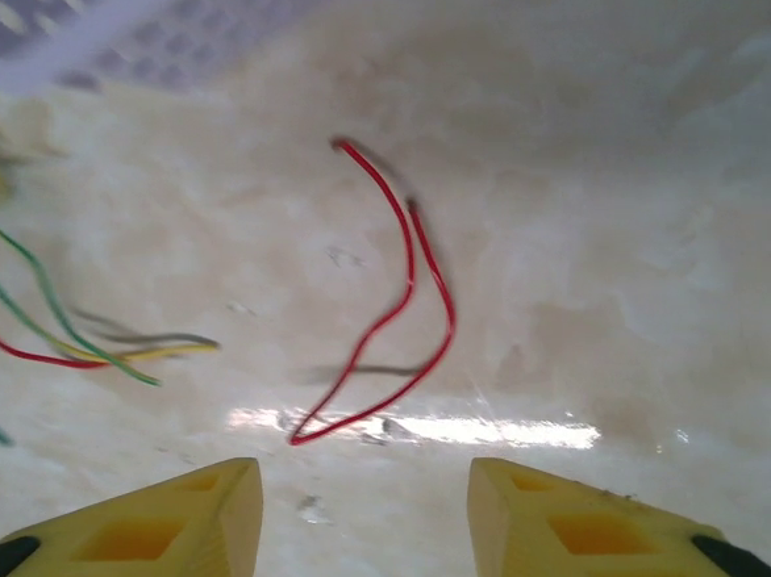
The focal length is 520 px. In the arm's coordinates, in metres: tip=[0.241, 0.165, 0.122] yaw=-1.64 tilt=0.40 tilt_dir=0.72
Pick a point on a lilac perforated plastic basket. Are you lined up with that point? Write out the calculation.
Lilac perforated plastic basket: at (120, 26)
Spot straight below the gripper: (447, 333)
Error right in the image ≈ -0.067 m
Error up in the image ≈ 0.092 m
Image right, in the arm's axes = (cos(yaw), sin(yaw)) = (cos(-1.64), sin(-1.64)) = (-0.069, -0.998)
Image up, in the arm's axes = (-sin(yaw), cos(yaw)) = (0.998, -0.069)
Move = error right · image right + error up · image up = -0.067 · (-0.069, -0.998) + 0.092 · (0.998, -0.069) = (0.096, 0.061) m
New position = tip + move = (0.241, 0.165) + (0.096, 0.061) = (0.337, 0.226) m
Distance to move = √(0.096² + 0.061²) = 0.114 m
Lined up (within 0.02 m)? 0.114 ≥ 0.02, so no
